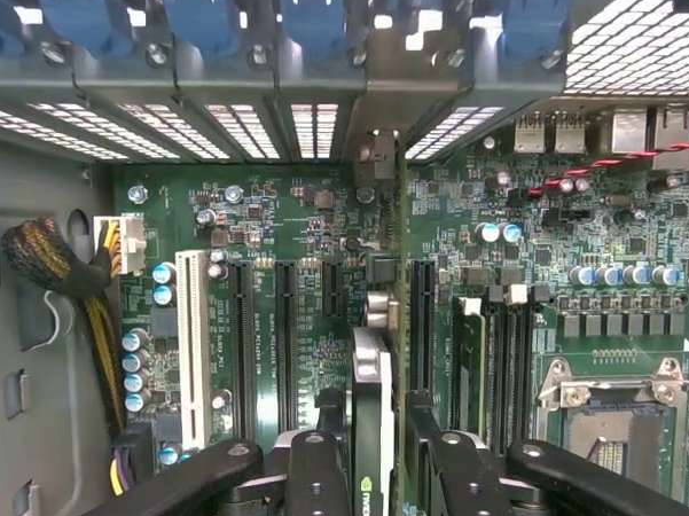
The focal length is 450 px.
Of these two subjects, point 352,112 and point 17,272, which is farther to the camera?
point 17,272

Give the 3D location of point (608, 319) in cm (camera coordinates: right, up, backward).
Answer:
(12.3, -2.9, -20.7)

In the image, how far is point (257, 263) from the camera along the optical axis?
8.01 inches

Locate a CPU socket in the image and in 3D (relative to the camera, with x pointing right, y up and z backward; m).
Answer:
(624, 409), at (0.135, -0.073, -0.214)

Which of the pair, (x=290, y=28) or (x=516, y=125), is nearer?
(x=290, y=28)

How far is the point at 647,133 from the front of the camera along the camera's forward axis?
183 mm

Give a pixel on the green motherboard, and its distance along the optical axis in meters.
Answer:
(290, 216), 0.203 meters

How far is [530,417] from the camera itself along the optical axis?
8.39 inches

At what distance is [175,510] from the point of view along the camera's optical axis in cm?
7.9

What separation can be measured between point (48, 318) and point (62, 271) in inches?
1.25

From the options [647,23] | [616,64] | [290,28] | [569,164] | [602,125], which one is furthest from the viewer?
[569,164]

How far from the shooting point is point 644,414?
0.705 ft

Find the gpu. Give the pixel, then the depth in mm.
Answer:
(370, 365), 144 mm

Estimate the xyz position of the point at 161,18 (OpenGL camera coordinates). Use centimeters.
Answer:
(-3.6, 4.7, -8.8)

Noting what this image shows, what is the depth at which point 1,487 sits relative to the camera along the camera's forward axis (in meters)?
0.137

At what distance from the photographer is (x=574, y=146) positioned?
19.1 cm

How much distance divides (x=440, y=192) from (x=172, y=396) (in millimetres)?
154

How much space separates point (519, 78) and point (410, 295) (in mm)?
123

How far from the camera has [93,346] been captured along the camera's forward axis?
188mm
